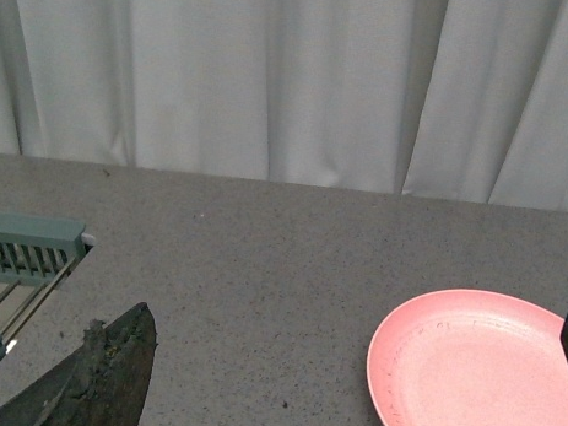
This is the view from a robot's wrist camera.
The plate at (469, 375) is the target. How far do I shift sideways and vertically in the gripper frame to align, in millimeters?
right 135 mm / down 266 mm
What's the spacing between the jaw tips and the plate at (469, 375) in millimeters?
379 mm
